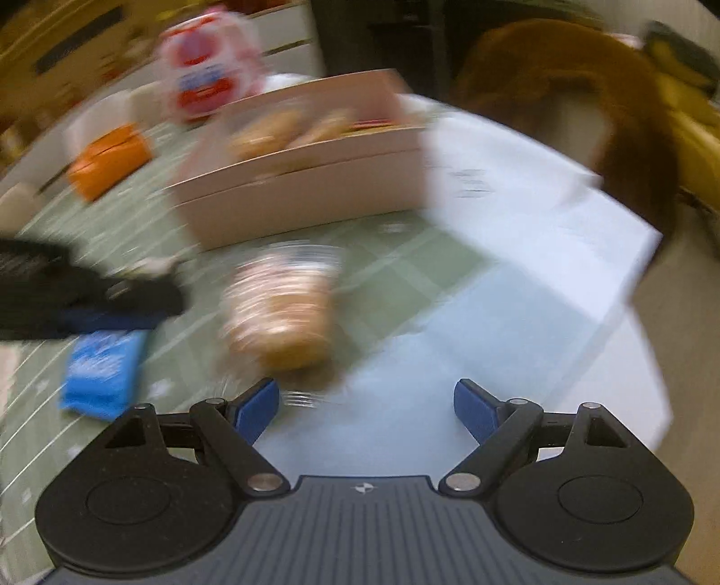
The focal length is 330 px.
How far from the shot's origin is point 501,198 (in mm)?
247

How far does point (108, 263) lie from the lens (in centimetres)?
29.4

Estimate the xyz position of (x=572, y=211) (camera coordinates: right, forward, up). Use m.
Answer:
(0.170, 0.227, 0.076)

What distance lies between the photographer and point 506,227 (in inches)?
8.89

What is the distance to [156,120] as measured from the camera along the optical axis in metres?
0.810

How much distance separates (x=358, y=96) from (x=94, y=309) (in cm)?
35.8

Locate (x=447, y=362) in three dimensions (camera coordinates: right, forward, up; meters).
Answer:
(0.044, 0.174, -0.030)

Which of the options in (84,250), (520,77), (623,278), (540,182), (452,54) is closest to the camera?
(623,278)

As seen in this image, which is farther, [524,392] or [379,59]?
[379,59]

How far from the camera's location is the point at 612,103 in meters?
0.333

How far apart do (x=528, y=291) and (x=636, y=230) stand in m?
0.135

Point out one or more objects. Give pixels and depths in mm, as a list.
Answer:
- box [306, 194]: 234 mm

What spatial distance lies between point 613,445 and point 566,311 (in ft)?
0.427

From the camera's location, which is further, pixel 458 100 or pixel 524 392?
pixel 458 100

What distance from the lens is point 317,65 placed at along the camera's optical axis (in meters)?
1.237

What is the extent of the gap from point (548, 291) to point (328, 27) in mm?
3019

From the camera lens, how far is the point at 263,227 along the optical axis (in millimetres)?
253

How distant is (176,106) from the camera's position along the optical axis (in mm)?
469
